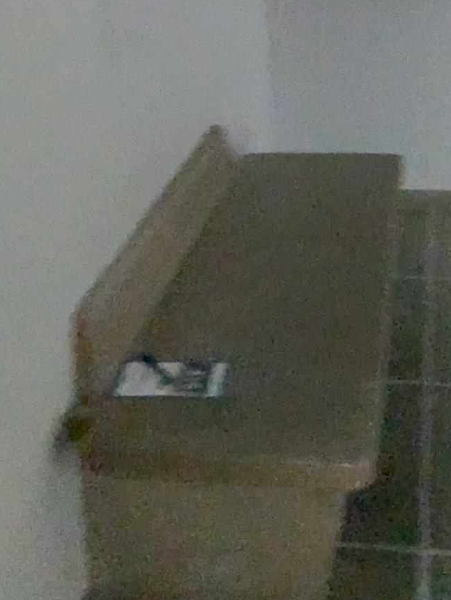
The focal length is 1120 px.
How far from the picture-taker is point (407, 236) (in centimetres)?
393

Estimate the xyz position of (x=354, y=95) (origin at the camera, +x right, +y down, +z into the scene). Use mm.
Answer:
(481, -758, 4080)

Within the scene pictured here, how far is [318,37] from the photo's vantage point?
4013 mm

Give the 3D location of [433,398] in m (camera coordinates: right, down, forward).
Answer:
(0.53, 0.25, 2.89)

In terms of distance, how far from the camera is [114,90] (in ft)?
7.40

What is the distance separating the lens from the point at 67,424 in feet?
6.74

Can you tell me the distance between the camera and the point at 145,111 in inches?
98.3

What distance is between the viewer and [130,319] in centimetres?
230

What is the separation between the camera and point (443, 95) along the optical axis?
13.2ft

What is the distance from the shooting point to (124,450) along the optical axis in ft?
6.41

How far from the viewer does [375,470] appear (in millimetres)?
2612

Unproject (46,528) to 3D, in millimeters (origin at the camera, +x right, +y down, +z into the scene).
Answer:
(-306, 387, 1988)
